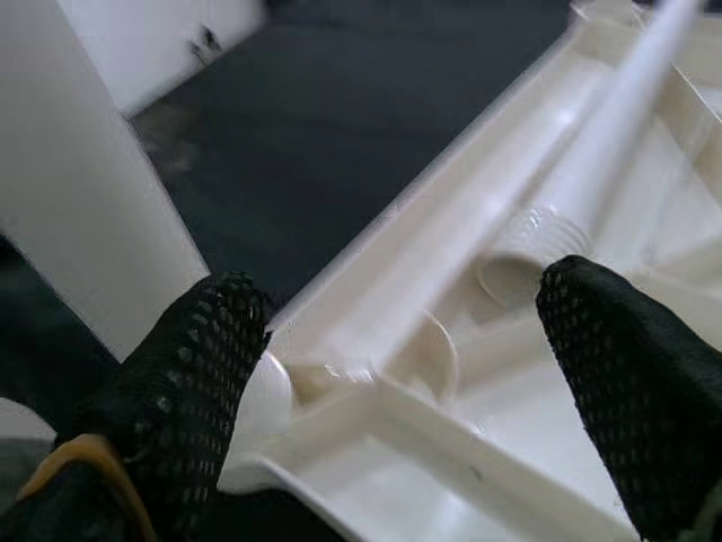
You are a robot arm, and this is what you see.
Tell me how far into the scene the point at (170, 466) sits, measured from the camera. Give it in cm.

6.1

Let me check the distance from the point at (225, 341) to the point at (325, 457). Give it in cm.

12.3

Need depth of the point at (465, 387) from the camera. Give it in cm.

19.1

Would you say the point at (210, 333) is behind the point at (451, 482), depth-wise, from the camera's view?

no

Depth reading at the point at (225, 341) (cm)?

8.0

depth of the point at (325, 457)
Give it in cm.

18.4

